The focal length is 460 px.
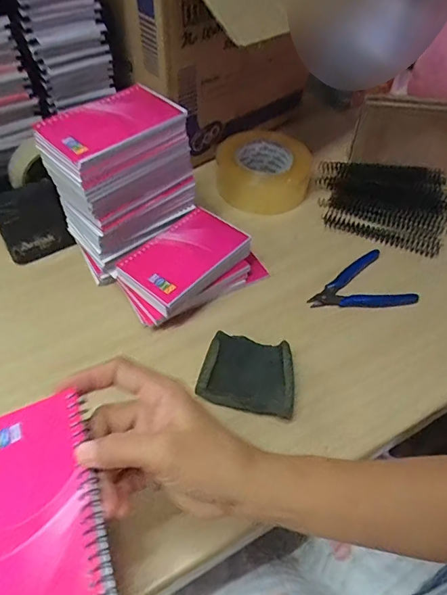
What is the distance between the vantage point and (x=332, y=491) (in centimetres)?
29.0

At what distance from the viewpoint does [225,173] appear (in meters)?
0.63

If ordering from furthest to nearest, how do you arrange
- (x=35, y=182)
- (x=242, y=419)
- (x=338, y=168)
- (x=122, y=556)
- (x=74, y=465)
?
(x=338, y=168), (x=35, y=182), (x=242, y=419), (x=122, y=556), (x=74, y=465)

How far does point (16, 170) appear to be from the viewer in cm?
52.8

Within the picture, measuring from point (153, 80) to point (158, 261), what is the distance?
25.6 cm

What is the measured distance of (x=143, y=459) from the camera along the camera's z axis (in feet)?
0.85

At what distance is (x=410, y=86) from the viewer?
903 millimetres

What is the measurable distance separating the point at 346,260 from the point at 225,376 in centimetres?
24.9

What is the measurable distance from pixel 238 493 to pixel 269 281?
0.32m

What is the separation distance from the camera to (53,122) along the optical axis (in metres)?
0.47

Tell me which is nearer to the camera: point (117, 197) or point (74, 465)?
point (74, 465)

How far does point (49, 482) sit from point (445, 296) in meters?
0.50

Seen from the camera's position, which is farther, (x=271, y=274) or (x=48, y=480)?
(x=271, y=274)

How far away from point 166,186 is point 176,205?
0.100ft

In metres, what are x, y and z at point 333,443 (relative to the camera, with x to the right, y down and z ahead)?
(0.102, 0.136, 0.429)

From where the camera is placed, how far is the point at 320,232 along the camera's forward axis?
2.036ft

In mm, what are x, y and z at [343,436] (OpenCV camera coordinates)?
(112, 130, 432)

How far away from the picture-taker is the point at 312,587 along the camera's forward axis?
53.5 centimetres

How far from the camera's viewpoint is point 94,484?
10.60 inches

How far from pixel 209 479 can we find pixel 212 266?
26.4cm

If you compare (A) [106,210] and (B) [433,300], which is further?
(B) [433,300]

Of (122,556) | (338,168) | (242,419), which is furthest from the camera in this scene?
(338,168)

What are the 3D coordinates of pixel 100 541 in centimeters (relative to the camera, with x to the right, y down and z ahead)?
(-6.7, 13.4, 25.4)
